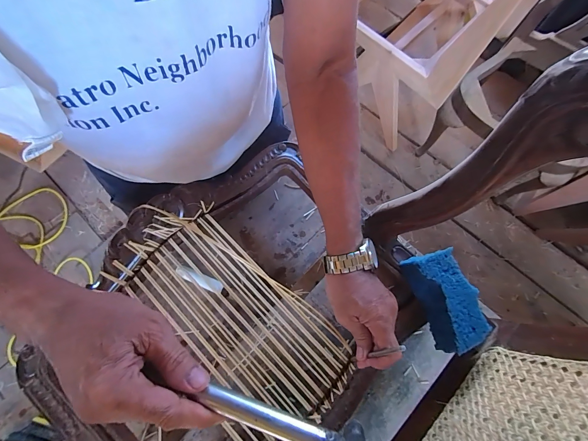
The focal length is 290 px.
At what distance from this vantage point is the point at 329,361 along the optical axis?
1.377 feet

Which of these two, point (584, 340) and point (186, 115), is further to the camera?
point (584, 340)

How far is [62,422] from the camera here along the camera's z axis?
1.233 feet

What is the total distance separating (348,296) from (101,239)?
1429 mm

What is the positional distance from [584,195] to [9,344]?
7.453 ft

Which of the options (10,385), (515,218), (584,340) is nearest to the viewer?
(584,340)

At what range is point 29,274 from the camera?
0.773 feet

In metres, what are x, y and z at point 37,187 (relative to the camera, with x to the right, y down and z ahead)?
(-1.267, -0.161, 1.447)

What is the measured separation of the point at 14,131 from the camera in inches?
7.12

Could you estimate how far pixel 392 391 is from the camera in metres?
0.506

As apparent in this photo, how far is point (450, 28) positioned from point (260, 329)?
1.461 meters

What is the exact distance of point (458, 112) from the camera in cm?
108.7

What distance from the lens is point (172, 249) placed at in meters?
0.464

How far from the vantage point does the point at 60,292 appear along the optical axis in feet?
0.753

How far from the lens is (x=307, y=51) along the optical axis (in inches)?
11.46

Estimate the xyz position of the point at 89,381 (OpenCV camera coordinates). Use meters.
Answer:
(-0.142, 0.112, 0.205)

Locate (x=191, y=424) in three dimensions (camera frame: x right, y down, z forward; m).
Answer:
(-0.079, 0.157, 0.226)

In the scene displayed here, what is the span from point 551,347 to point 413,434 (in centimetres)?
20.9

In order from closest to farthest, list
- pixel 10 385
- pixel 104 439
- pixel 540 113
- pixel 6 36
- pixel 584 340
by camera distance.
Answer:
1. pixel 6 36
2. pixel 540 113
3. pixel 584 340
4. pixel 104 439
5. pixel 10 385

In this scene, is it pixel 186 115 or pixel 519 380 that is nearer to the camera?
pixel 186 115

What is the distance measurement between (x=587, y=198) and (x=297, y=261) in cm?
118.1

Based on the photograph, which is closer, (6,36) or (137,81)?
(6,36)

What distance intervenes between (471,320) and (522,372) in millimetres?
74
